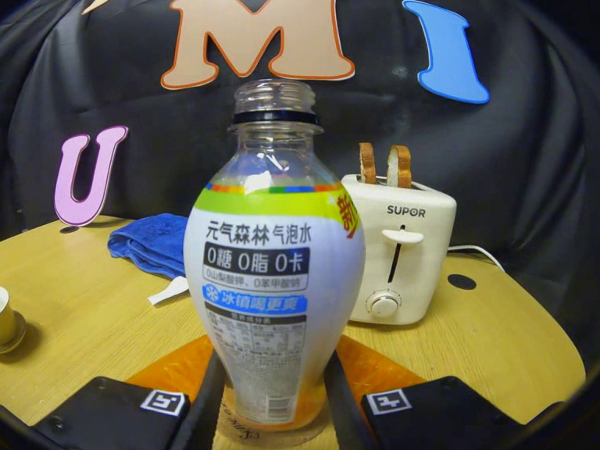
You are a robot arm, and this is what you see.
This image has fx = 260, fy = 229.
Depth estimate for the spot at column 251, row 371, please. Give it in centimetres.
The spot at column 251, row 371 is at a depth of 7.6 cm.

Give me the range from the camera to the spot at column 244, row 53. Give it in centimetres.
Measured from the camera, the spot at column 244, row 53 is 36.5 cm away.

Tell me how far into the scene the spot at column 72, row 188 sits, measured from the camera. Give it in centimetres.
The distance between the lens and the spot at column 72, row 188 is 46.0 cm.

Depth reading at the spot at column 195, row 231 in centimetres?
From the look of it, the spot at column 195, row 231 is 6.7 cm from the camera.

How far is the spot at column 319, row 73 from me, looking through this camera in centimetres?
The image puts the spot at column 319, row 73 at a depth of 37.5 cm.

Tell me how far it is between the spot at column 251, row 371 and the spot at column 244, row 53. Give it in centimetres.
The spot at column 251, row 371 and the spot at column 244, row 53 sit about 52.7 cm from each other.

